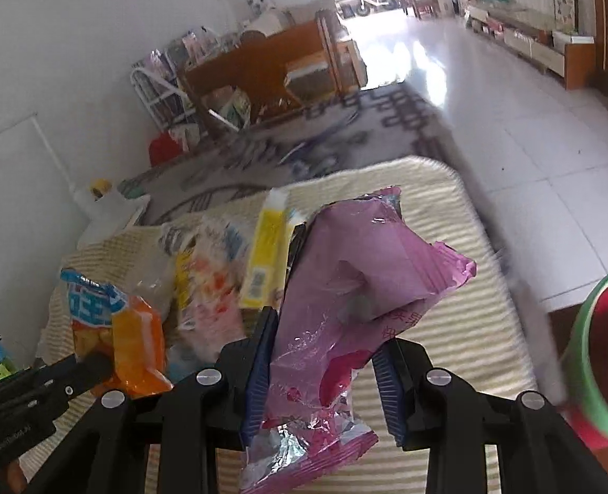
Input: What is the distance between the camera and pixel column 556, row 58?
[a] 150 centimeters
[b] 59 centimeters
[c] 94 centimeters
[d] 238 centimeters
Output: a
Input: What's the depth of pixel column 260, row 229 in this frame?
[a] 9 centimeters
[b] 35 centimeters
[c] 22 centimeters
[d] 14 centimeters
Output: b
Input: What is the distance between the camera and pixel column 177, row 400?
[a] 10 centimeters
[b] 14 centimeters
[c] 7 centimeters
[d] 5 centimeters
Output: c
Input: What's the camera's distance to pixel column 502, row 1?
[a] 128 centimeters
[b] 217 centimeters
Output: b
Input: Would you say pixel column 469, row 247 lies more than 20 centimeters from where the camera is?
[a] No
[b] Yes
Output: b
